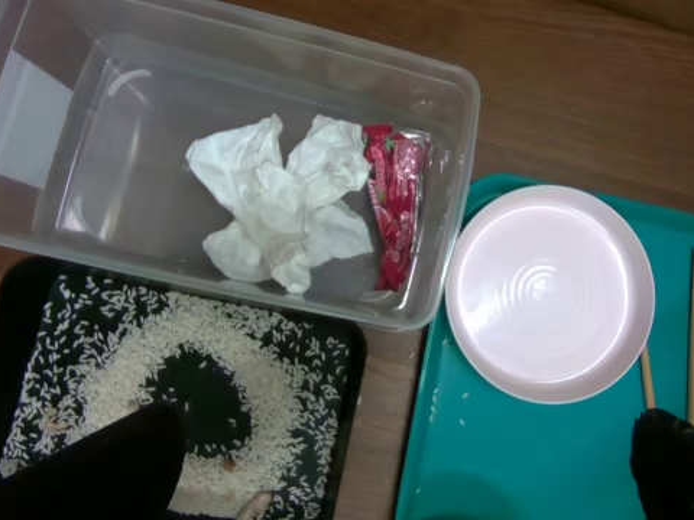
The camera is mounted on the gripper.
Question: Should the hand be moved left or right to match up with the plate at pixel (548, 291)?
(A) right
(B) left
Answer: A

Question: does the gripper need to shift right to line up with the white napkin at pixel (295, 230)
(A) No
(B) Yes
Answer: A

Question: In gripper terms, how much left/right and up/down until the tool tip points at the teal tray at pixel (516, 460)?
(A) right: 9.2 centimeters and down: 25.9 centimeters
(B) right: 9.2 centimeters and up: 25.9 centimeters
(C) left: 9.2 centimeters and down: 25.9 centimeters
(D) left: 9.2 centimeters and up: 25.9 centimeters
Answer: A

Question: How far forward along the approach axis does the plate at pixel (548, 291) sit relative to the gripper's fingertips?
(A) 14.1 centimeters
(B) 29.4 centimeters
(C) 20.4 centimeters
Answer: B

Question: How far back from the lens is the teal tray?
(A) 40.4 centimeters
(B) 84.8 centimeters
Answer: A

Question: How far ahead, along the approach direction, is the white napkin at pixel (295, 230) from the gripper fingers?
(A) 16.9 centimeters
(B) 26.1 centimeters
Answer: B

